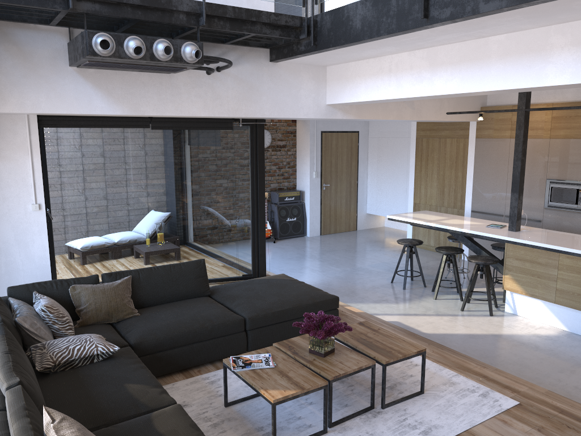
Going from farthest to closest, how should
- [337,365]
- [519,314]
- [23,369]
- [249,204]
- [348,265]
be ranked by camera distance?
[348,265]
[249,204]
[519,314]
[337,365]
[23,369]

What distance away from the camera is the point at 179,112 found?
5159 mm

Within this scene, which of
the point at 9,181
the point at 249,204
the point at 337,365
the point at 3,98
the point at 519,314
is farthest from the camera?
the point at 249,204

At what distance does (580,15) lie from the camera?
137 inches

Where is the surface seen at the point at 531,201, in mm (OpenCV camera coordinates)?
(3492, -346, 7276)

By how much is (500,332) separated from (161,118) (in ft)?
14.1

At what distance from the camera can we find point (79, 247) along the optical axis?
594cm

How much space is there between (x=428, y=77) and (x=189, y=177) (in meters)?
3.00

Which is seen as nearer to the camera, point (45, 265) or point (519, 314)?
point (45, 265)

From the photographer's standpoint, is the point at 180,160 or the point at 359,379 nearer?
the point at 359,379

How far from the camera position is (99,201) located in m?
5.92

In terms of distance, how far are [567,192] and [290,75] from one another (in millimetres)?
4103

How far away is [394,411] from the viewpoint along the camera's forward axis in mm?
3418

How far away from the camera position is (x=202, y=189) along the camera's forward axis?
6.25 m

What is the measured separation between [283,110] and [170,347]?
10.2 feet

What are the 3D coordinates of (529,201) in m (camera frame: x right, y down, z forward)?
(3.47, -0.36, 7.31)

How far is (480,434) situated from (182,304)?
2594 mm

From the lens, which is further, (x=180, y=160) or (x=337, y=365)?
(x=180, y=160)

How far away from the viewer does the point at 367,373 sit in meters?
3.96

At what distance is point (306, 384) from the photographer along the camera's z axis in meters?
3.07

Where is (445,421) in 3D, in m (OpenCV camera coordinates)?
(1.01, 1.28, 3.30)

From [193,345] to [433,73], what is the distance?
130 inches

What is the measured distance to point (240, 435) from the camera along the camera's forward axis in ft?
10.3
